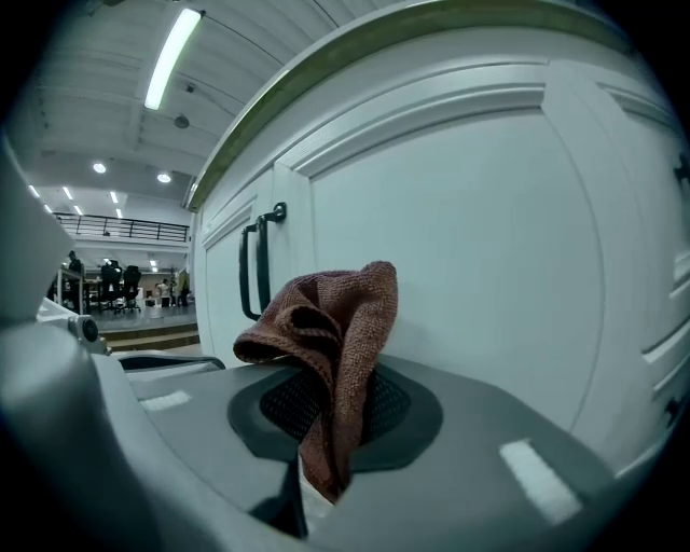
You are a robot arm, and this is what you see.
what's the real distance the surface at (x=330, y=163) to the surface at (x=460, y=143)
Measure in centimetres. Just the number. 9.6
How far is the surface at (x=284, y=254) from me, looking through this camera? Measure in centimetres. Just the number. 13.7
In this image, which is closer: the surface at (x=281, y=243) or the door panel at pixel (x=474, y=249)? door panel at pixel (x=474, y=249)
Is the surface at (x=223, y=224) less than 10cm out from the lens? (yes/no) No.
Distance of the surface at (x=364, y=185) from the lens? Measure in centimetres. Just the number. 10.5
